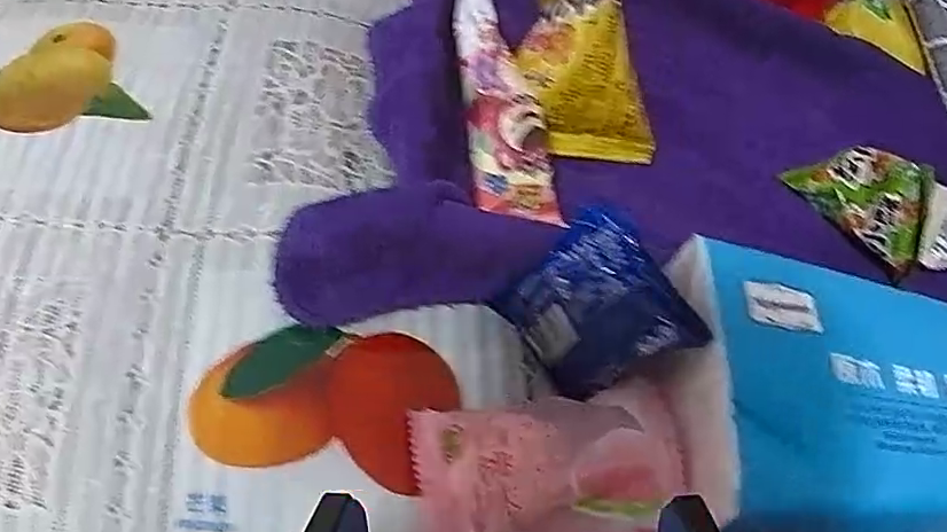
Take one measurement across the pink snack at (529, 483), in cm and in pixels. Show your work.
True size ≈ 7.2 cm
Opposite edges: (422, 501), (680, 459)
Size in the image = √((680 - 422)² + (501 - 459)²) = 261 px
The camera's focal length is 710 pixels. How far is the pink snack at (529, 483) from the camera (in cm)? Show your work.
Distance = focal length × true size / size in the image = 710 × 7.2 / 261 = 19.6 cm
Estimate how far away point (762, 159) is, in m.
0.324
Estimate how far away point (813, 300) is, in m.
0.203
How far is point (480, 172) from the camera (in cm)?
23.8
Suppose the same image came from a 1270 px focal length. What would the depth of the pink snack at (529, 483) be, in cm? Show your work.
Distance = focal length × true size / size in the image = 1270 × 7.2 / 261 = 35.0 cm
